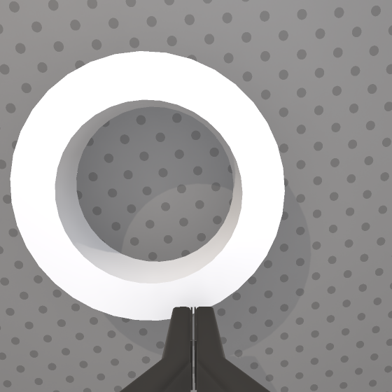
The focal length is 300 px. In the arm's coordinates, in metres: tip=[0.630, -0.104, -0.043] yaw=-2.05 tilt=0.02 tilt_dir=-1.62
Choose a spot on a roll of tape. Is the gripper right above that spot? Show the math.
Roll of tape: at (65, 221)
Going straight down, the gripper lands at: (192, 295)
Error right in the picture ≈ -0.054 m
Error up in the picture ≈ 0.047 m
Picture right, in the arm's axes = (cos(yaw), sin(yaw)) = (cos(-2.05), sin(-2.05)) = (-0.461, -0.887)
Picture up, in the arm's axes = (-sin(yaw), cos(yaw)) = (0.887, -0.461)
Move = error right × picture right + error up × picture up = -0.054 × (-0.461, -0.887) + 0.047 × (0.887, -0.461) = (0.067, 0.026) m
Target = tip + move = (0.630, -0.104) + (0.067, 0.026) = (0.697, -0.078) m
Length of the move = √(0.067² + 0.026²) = 0.072 m
Lined up (within 0.02 m)? 0.072 ≥ 0.02, so no
